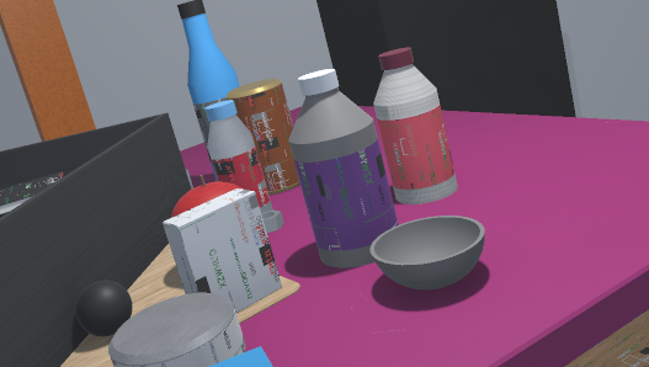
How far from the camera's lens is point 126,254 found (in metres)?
0.635

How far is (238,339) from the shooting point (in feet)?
1.489

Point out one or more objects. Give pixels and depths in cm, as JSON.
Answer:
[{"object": "bottle", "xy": [235, 152], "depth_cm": 69.2}, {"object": "ball", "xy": [104, 308], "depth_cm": 52.2}, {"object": "bowl", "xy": [430, 246], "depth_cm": 53.3}]

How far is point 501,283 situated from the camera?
0.478 meters

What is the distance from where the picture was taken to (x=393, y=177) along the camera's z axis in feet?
2.190

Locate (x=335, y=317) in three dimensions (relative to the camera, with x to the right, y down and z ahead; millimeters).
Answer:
(7, 91, 489)

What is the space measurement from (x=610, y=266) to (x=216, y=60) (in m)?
0.500

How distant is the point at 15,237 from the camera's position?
1.602ft

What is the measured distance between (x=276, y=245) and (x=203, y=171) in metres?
0.374

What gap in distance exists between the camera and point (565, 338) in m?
0.422

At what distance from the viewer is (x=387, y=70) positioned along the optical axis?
64.1 centimetres

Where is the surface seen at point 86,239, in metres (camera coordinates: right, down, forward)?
(-0.198, 0.047, 0.576)

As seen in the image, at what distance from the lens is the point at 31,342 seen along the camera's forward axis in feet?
1.598

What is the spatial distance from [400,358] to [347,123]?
18.8cm

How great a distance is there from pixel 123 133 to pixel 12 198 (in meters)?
0.153
